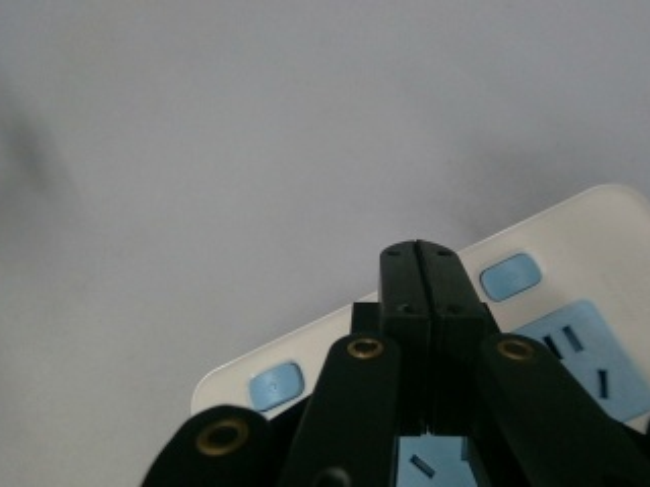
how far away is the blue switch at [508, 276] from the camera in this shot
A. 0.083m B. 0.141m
B.
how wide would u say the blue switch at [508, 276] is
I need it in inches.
0.5in
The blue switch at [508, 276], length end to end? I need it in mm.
18mm
